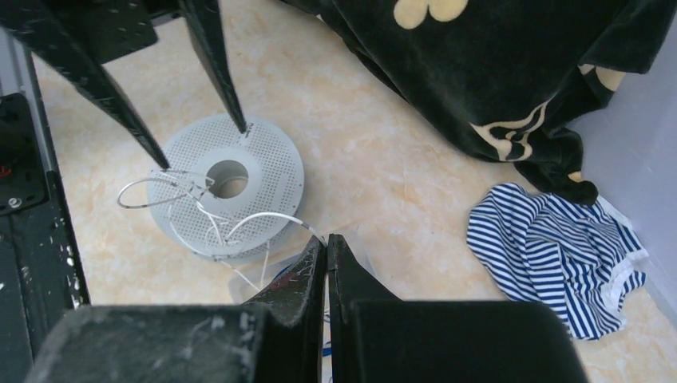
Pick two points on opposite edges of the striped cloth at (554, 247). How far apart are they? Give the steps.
True span ≈ 23.7 cm
Opposite edges: (479, 203), (629, 291)
Span in pixels = √((629 − 479)² + (291 − 203)²) = 174 px
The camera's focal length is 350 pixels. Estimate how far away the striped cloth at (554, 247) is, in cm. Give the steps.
Depth = focal length × true span ÷ span in pixels = 350 × 23.7 ÷ 174 = 47.7 cm
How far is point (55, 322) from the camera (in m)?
0.427
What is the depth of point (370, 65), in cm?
59.5
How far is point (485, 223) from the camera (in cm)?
48.7
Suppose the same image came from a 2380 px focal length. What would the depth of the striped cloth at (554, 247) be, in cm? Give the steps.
Depth = focal length × true span ÷ span in pixels = 2380 × 23.7 ÷ 174 = 324.2 cm
